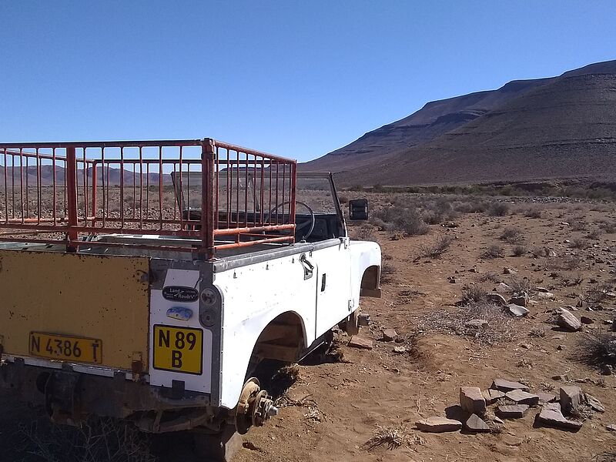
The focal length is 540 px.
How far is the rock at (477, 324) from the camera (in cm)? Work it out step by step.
Opposite edges: (465, 323), (487, 323)
True size ≈ 29.5 cm
Apparent size = 487 − 465 = 22 px
Distance = focal length × true size / apparent size = 540 × 29.5 / 22 = 724.1 cm
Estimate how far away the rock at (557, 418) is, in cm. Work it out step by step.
Opposite edges: (536, 416), (582, 425)
True size ≈ 37.3 cm
Apparent size = √((582 − 536)² + (425 − 416)²) = 47 px
Distance = focal length × true size / apparent size = 540 × 37.3 / 47 = 428.6 cm
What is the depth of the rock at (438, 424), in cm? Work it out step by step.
Opposite edges: (414, 424), (462, 424)
True size ≈ 37.1 cm
Apparent size = 462 − 414 = 48 px
Distance = focal length × true size / apparent size = 540 × 37.1 / 48 = 417.4 cm
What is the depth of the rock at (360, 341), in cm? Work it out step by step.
Opposite edges: (349, 340), (373, 345)
True size ≈ 29.1 cm
Apparent size = √((373 − 349)² + (345 − 340)²) = 25 px
Distance = focal length × true size / apparent size = 540 × 29.1 / 25 = 628.6 cm
